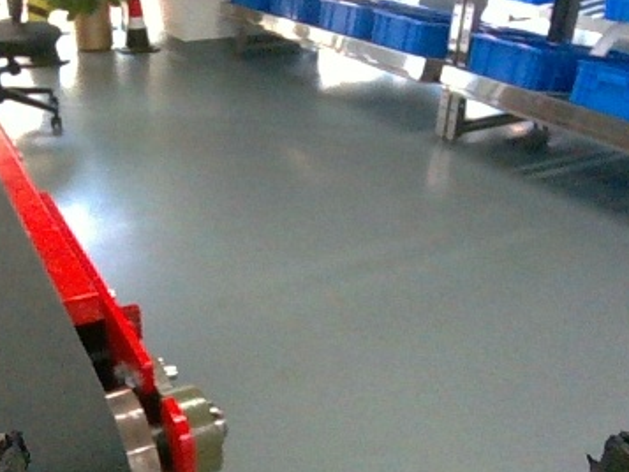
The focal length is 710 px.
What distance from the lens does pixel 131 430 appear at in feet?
1.404

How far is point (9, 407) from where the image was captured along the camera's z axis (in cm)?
42.1

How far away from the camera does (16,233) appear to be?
24.90 inches

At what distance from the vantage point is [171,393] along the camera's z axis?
46.7 centimetres

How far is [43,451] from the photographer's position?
39.8 cm

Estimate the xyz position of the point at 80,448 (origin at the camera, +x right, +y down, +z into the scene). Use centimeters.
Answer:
(-14.2, 12.9, 40.8)

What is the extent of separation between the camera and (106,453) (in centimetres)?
41.2

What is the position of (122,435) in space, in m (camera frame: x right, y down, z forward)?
(-0.120, 0.125, 0.423)

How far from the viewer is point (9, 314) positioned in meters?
0.512

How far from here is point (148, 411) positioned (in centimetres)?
47.5

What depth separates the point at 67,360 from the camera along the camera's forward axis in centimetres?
46.8
